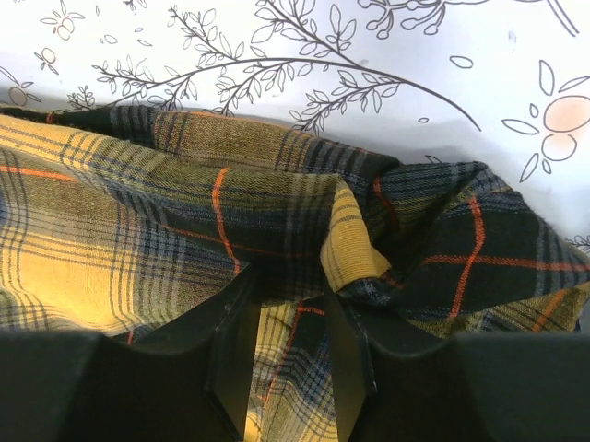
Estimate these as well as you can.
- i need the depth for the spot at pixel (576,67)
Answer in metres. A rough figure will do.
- 0.10 metres.
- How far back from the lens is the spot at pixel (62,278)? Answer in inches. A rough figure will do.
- 6 inches.
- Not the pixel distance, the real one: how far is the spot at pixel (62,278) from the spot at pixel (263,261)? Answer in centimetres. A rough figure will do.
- 9 centimetres.
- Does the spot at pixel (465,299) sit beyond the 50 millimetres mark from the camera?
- Yes.
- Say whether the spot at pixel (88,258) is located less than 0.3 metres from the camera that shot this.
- Yes.
